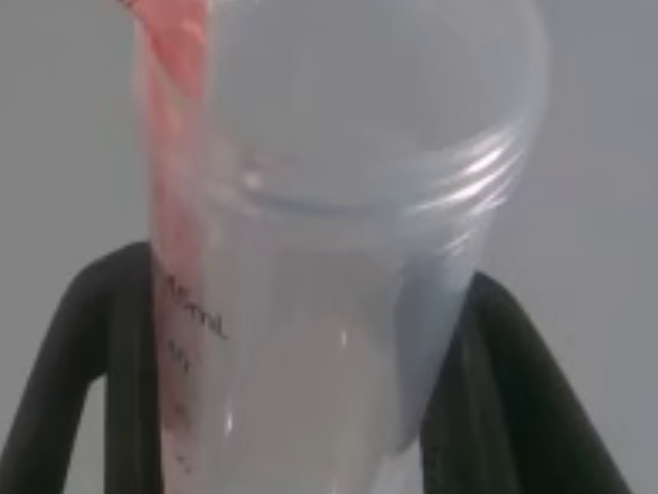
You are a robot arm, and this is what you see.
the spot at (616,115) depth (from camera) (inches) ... 12.8
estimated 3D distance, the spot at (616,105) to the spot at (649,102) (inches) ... 0.4
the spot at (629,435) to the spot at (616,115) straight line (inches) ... 4.7
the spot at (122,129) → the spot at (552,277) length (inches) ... 5.5
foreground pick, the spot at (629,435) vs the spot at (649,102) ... spot at (649,102)
